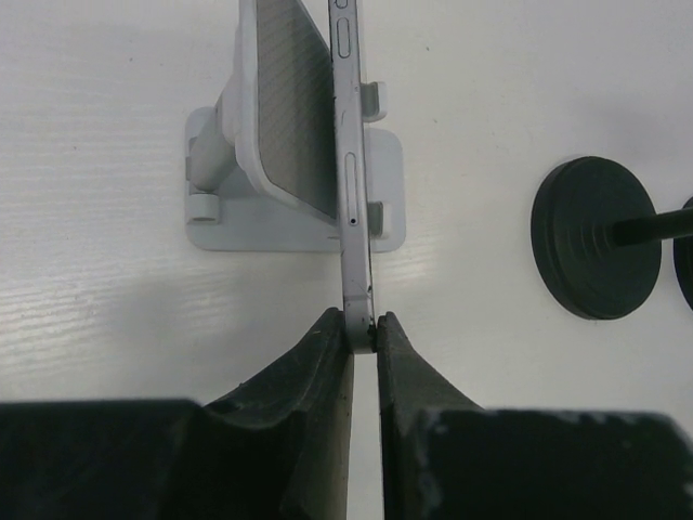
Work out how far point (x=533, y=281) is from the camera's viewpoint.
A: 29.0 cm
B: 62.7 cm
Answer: A
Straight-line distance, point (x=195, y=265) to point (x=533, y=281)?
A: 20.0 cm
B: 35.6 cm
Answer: A
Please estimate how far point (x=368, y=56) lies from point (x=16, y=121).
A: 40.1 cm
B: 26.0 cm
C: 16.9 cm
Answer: C
